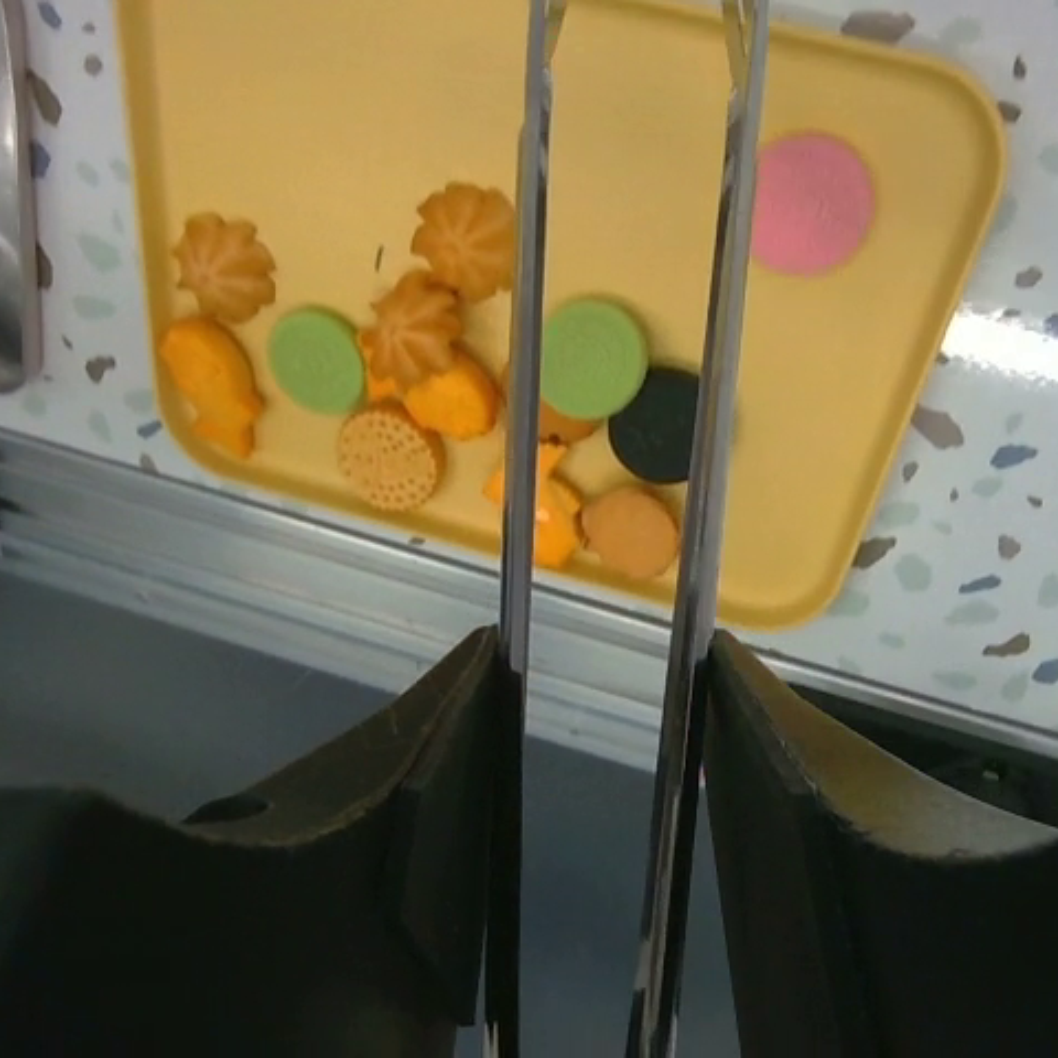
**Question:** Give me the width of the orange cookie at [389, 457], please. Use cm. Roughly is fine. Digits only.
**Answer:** 5

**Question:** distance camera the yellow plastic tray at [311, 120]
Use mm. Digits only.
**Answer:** 314

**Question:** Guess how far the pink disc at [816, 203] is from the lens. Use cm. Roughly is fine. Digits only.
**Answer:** 29

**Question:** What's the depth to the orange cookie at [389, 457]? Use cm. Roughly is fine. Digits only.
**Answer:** 37

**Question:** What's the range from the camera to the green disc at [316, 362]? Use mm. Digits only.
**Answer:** 355

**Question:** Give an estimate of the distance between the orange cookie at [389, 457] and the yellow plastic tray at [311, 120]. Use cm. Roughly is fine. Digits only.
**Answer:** 13

